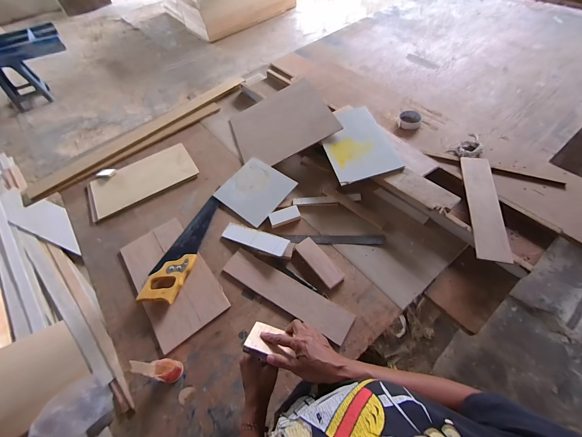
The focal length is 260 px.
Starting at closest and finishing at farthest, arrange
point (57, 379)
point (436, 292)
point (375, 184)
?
point (436, 292) < point (375, 184) < point (57, 379)

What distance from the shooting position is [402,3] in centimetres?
183.7

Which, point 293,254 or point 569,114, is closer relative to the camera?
point 293,254

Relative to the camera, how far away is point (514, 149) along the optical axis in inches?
37.33

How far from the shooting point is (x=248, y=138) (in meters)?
1.005

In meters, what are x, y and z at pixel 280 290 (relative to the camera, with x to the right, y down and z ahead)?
(-0.025, 0.180, 0.663)

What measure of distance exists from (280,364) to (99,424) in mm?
1290

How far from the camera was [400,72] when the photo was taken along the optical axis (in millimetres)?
1304

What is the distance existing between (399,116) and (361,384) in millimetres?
945

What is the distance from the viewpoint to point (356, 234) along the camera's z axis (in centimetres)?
73.8

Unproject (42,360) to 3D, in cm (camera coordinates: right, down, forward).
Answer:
(-125.5, 71.7, 133.0)

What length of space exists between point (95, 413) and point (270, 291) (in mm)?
1177

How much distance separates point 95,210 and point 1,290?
4.267ft

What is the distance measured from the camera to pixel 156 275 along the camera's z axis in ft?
2.248

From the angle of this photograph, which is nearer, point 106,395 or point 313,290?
point 313,290

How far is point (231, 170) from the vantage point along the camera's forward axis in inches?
37.54

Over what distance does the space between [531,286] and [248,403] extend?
174.5 cm

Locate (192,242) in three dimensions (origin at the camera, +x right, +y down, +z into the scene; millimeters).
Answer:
(-283, 69, 757)

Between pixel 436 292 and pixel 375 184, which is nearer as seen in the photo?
pixel 436 292

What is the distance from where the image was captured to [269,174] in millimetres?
860

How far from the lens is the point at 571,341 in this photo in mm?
1272

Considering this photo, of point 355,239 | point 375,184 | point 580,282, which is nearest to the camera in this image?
point 355,239

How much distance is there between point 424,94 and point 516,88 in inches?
17.65
